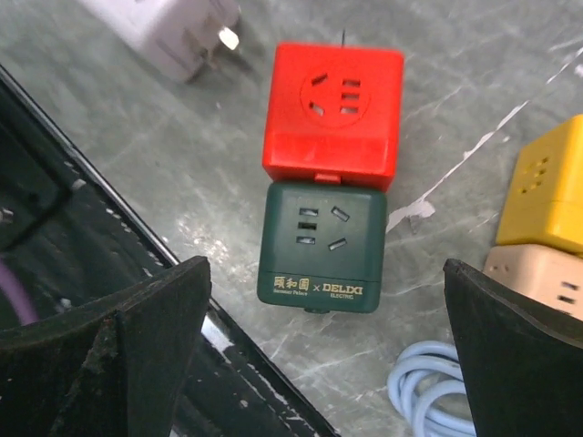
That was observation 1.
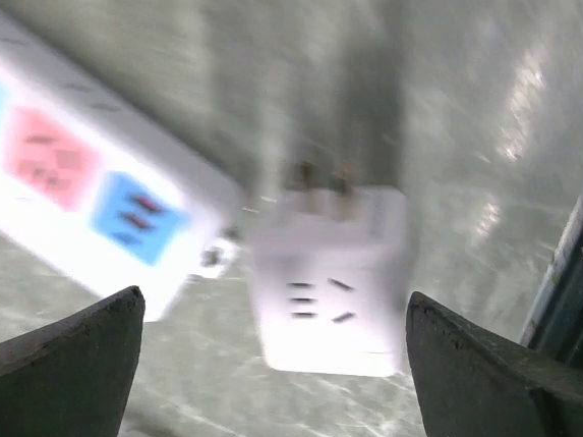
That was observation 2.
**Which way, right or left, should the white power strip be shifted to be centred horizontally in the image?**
right

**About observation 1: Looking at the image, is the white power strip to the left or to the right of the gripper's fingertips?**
left

